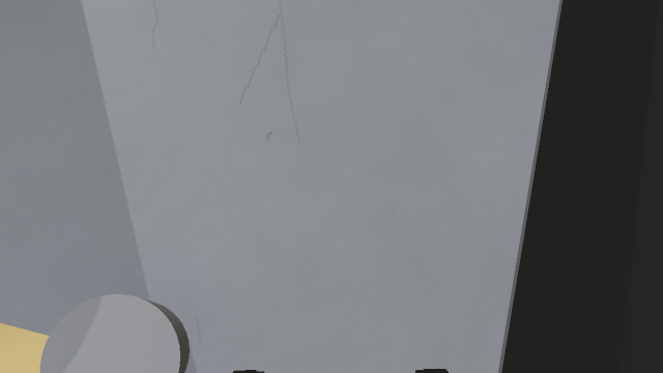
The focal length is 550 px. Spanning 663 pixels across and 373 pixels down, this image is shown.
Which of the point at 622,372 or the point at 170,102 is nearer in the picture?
the point at 170,102

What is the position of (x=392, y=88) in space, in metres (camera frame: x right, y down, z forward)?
(0.017, -0.027, 0.155)

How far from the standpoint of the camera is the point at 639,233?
1.465 ft

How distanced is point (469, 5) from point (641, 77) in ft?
1.38

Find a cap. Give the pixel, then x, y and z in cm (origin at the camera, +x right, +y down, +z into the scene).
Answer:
[117,339], at (-3.9, 2.8, 10.1)

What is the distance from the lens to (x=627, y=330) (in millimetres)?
427

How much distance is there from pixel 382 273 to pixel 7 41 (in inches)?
4.36

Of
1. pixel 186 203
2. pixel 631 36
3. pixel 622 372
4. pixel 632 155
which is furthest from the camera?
pixel 631 36

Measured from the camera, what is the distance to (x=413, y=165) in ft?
0.49

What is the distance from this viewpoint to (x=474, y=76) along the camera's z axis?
16.1cm

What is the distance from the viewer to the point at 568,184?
57.5 centimetres

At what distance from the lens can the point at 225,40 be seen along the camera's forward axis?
0.15 metres

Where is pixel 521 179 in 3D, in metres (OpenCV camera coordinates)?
(0.053, -0.002, 0.155)

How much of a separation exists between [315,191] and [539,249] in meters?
0.51

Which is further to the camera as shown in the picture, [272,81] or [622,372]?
[622,372]

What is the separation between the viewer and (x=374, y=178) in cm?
14.7

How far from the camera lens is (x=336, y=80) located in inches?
5.99
